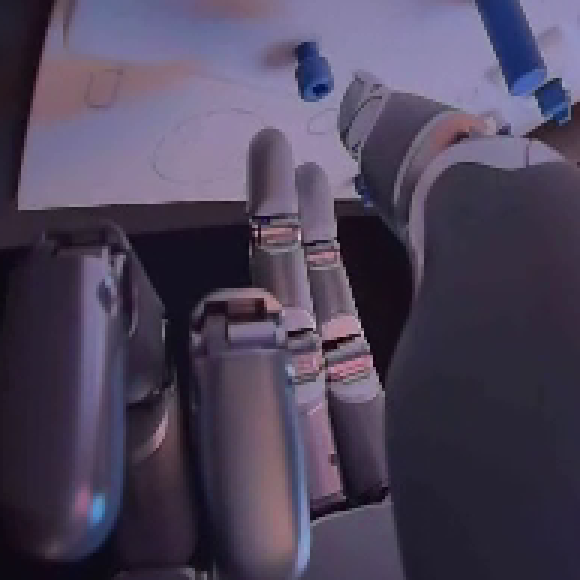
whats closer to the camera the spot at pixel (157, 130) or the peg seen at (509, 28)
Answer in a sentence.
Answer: The peg seen at (509, 28) is nearer the lens.
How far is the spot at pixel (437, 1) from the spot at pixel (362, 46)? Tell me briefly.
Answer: About 3.6 centimeters apart.
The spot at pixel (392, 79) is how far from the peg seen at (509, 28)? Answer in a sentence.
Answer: My estimate is 8.1 centimeters.
